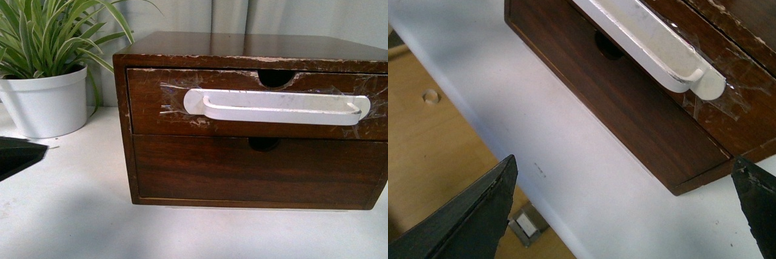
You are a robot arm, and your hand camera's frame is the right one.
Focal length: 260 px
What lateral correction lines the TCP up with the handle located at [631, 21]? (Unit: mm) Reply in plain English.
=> The left-right offset of the handle located at [631, 21] with respect to the end effector is 21 mm to the right.
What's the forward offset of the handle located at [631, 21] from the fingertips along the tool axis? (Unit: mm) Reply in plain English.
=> Looking down the gripper's axis, the fingertips are behind the handle located at [631, 21] by 162 mm.
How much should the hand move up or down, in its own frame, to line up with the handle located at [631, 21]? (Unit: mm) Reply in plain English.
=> The up/down offset of the handle located at [631, 21] from the tool axis, in the gripper's frame, is 16 mm up.
